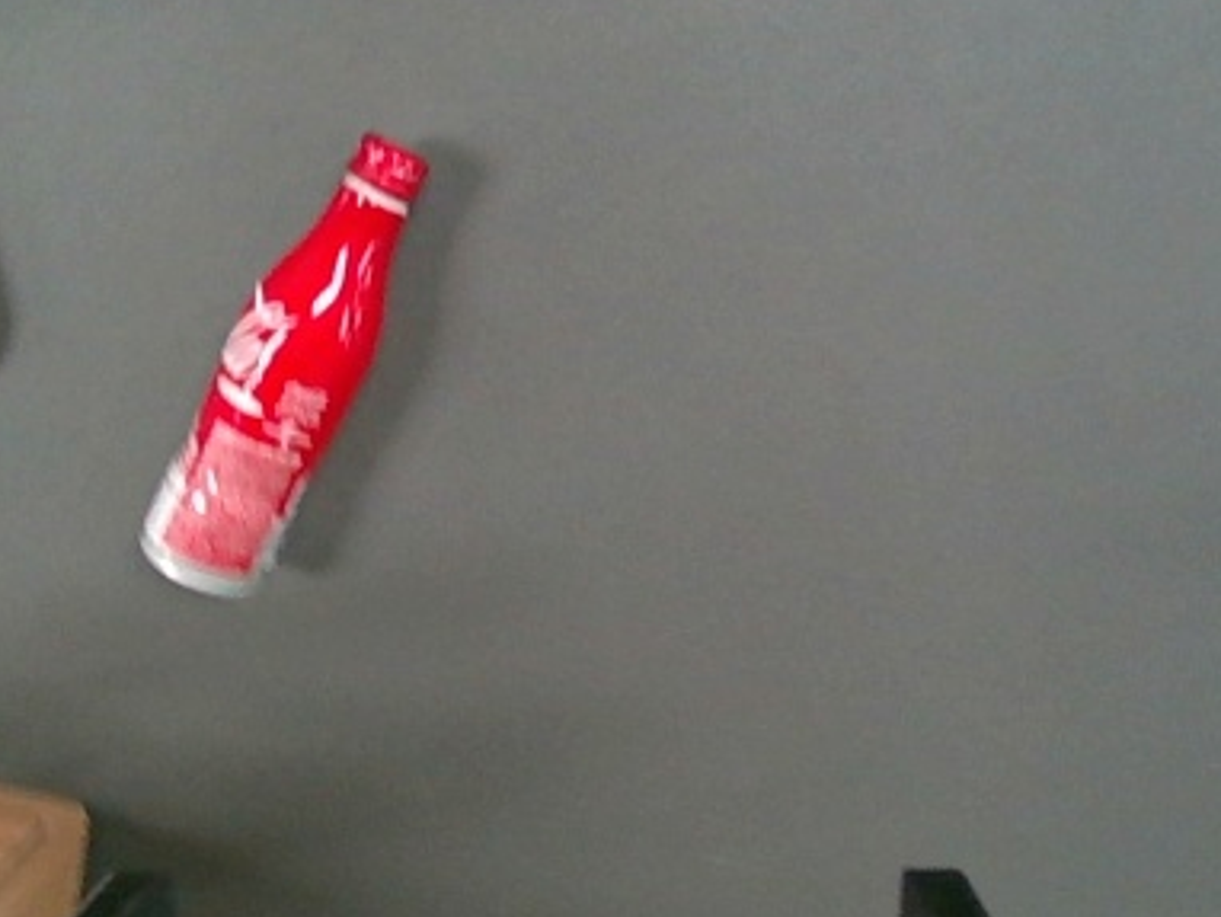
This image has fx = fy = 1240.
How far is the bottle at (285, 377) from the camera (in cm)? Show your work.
Real span ≈ 19.0 cm
Edges: (186, 582), (398, 149)
Span in the image = sqrt((398 - 186)^2 + (582 - 149)^2) = 482 px
Distance = focal length * real span / span in the image = 1240 * 19.0 / 482 = 48.9 cm
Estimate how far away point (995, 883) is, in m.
0.56
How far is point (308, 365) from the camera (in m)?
0.46
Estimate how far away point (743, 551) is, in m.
0.53
